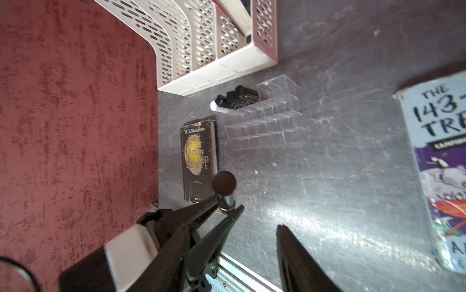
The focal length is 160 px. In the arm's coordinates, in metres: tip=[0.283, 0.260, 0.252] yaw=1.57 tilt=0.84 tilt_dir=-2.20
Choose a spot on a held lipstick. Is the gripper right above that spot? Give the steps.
Held lipstick: at (224, 186)
Where the gripper would land: (328, 175)
Gap right in the picture ≈ -0.026 m
Gap up in the picture ≈ 0.019 m (measured in the arm's xy plane; from this camera angle, the point appears below the landing spot)
Picture right, in the arm's axes = (cos(yaw), sin(yaw)) = (cos(1.57), sin(1.57)) = (0.001, 1.000)
Picture up, in the arm's axes = (-sin(yaw), cos(yaw)) = (-1.000, 0.001)
Move = gap right * picture right + gap up * picture up = -0.026 * (0.001, 1.000) + 0.019 * (-1.000, 0.001) = (-0.019, -0.026) m
Goal = tip + move = (0.283, 0.260) + (-0.019, -0.026) = (0.264, 0.234) m
Length of the move = sqrt((-0.019)^2 + (-0.026)^2) = 0.032 m
Lined up (within 0.02 m)? 0.032 >= 0.02, so no
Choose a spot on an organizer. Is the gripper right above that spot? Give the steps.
Organizer: at (265, 123)
Where the gripper would land: (328, 175)
Gap right in the picture ≈ -0.116 m
Gap up in the picture ≈ 0.087 m
Picture right, in the arm's axes = (cos(yaw), sin(yaw)) = (cos(1.57), sin(1.57)) = (0.001, 1.000)
Picture up, in the arm's axes = (-sin(yaw), cos(yaw)) = (-1.000, 0.001)
Move = gap right * picture right + gap up * picture up = -0.116 * (0.001, 1.000) + 0.087 * (-1.000, 0.001) = (-0.087, -0.116) m
Goal = tip + move = (0.283, 0.260) + (-0.087, -0.116) = (0.196, 0.144) m
Length of the move = sqrt((-0.087)^2 + (-0.116)^2) = 0.145 m
Lined up (within 0.02 m)? 0.145 >= 0.02, so no
